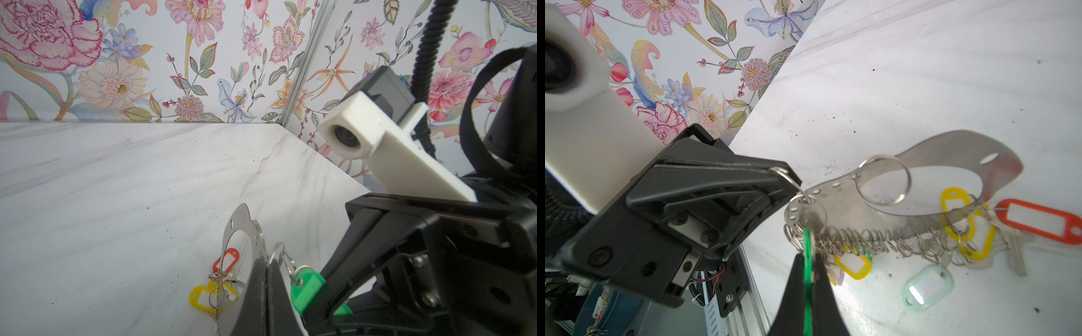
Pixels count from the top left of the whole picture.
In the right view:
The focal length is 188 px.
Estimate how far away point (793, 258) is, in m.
0.278
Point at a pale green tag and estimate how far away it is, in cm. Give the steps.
Pixel: (926, 288)
Edges: (905, 304), (949, 271)
Size in pixels = √((949 - 905)² + (304 - 271)²) = 55 px
Real size ≈ 5.0 cm
Distance from the camera = focal length · real size / size in pixels = 188 · 5.0 / 55 = 17.1 cm
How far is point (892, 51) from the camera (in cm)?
31.2
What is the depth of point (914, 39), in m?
0.293
